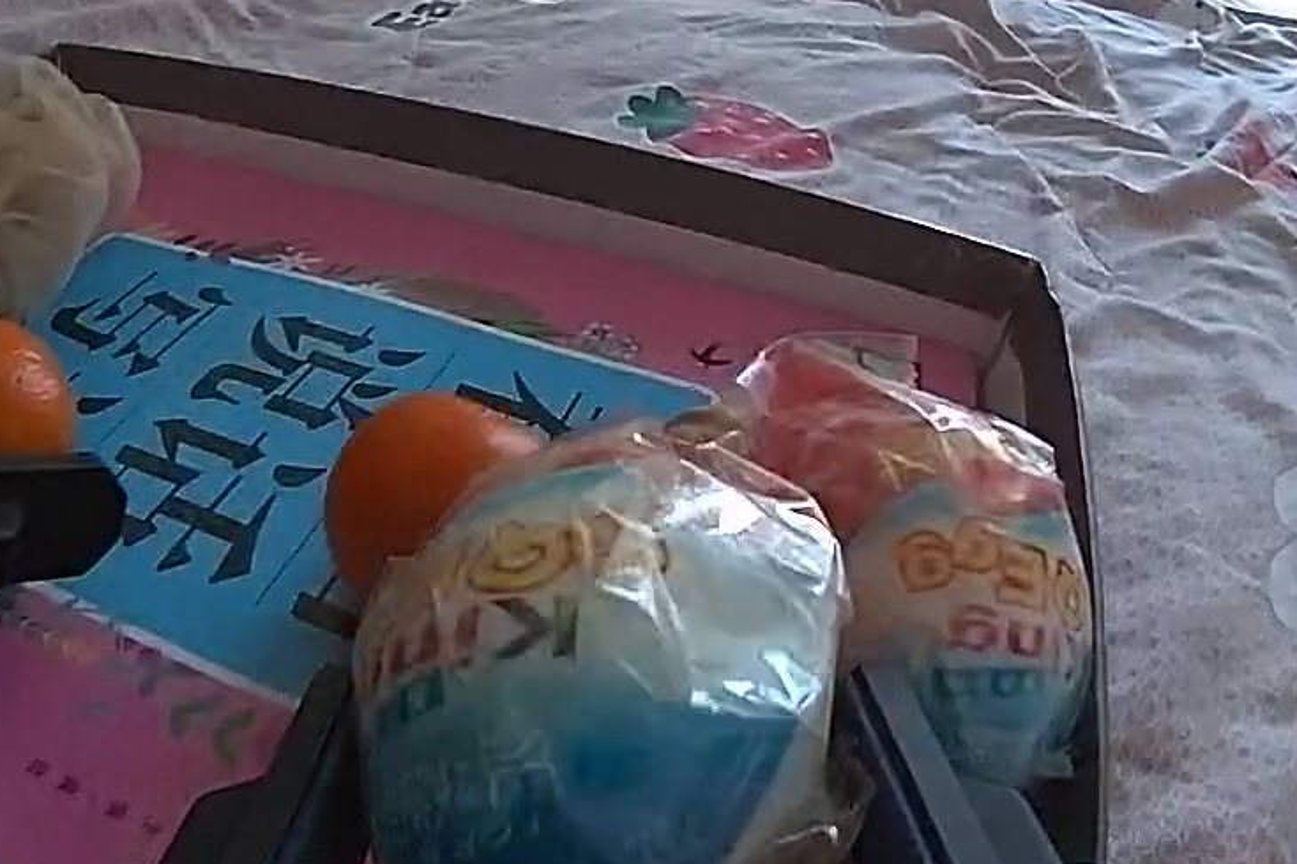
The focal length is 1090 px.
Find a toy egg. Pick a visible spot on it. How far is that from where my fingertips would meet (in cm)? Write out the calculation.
Where the fingertips would meet: at (623, 710), depth ≈ 12.9 cm
Toy egg: at (599, 670), depth ≈ 9.2 cm
Ahead = object depth - fingertip depth = 9.2 - 12.9 = -3.7 cm
Right of the fingertips ≈ -0.2 cm
Down from the fingertips ≈ -1.4 cm
Total distance = √(ahead² + right² + down²) = √((-3.7)² + (-0.2)² + (-1.4)²) = 4.0 cm
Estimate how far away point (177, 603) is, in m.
0.169
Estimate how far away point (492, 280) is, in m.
0.267
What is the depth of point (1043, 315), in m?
0.239
